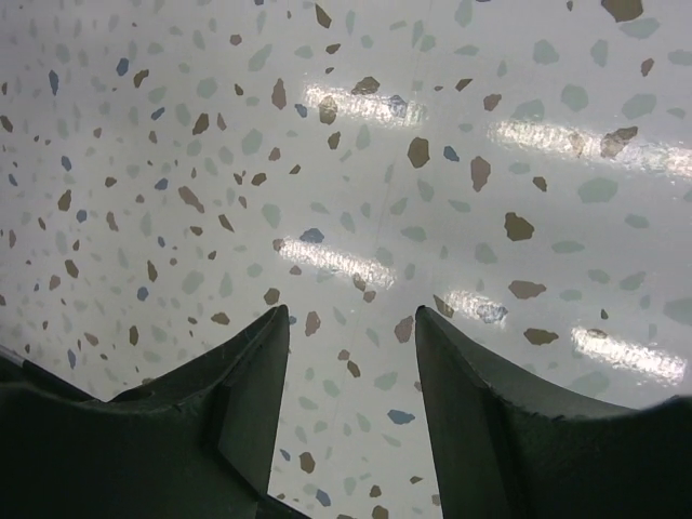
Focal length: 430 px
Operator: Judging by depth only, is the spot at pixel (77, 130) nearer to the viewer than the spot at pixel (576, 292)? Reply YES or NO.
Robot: NO
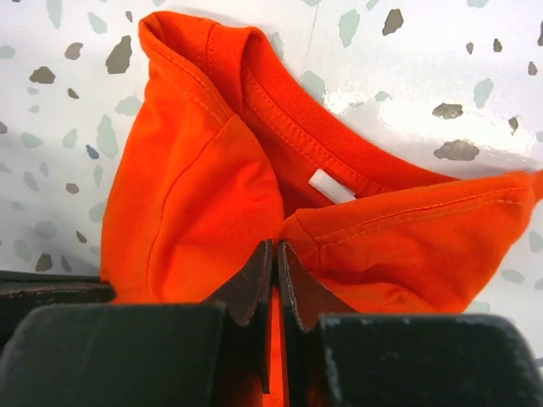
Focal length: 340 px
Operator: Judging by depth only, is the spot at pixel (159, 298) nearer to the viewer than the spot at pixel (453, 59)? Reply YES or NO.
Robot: NO
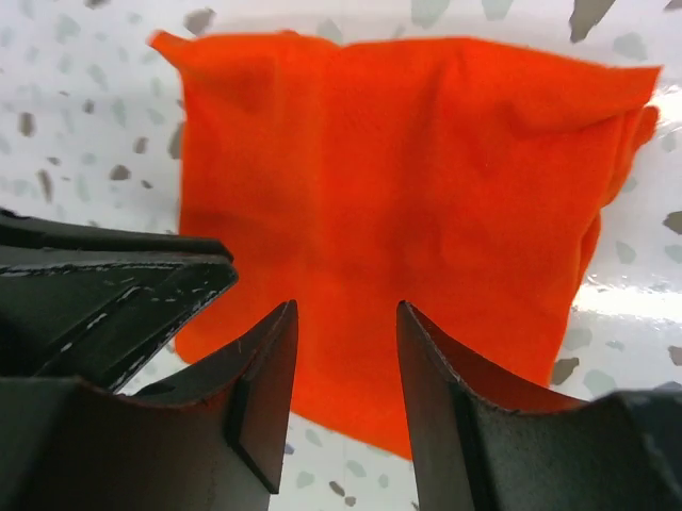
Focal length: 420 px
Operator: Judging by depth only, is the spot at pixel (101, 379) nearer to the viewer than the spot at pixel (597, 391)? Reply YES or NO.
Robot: YES
